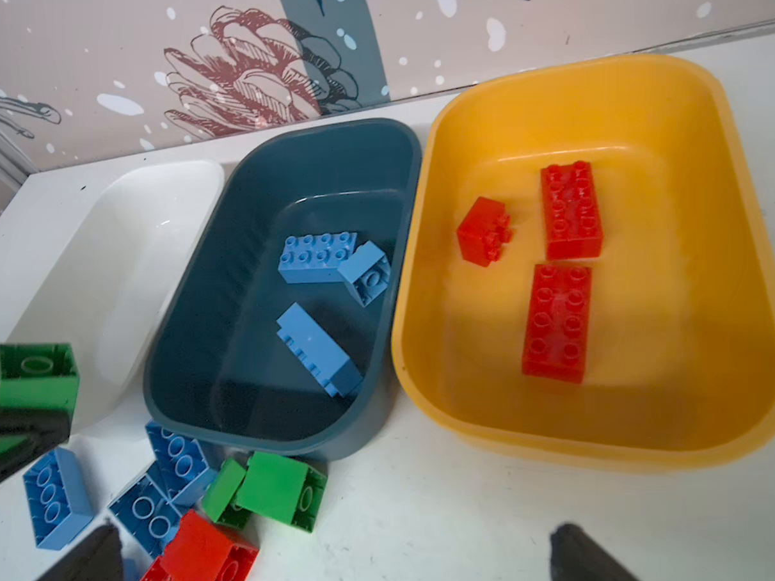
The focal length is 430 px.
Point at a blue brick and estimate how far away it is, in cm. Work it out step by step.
Position in the image: (59, 504)
Opposite edges: (28, 504), (86, 493)
Size in the image = √((86 − 28)² + (504 − 493)²) = 59 px
Real size ≈ 4.5 cm
Distance from the camera = focal length × real size / size in the image = 430 × 4.5 / 59 = 32.8 cm
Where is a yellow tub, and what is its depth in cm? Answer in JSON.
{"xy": [686, 395], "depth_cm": 22.4}
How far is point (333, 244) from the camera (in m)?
0.344
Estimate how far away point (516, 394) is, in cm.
25.5
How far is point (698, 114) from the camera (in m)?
0.251
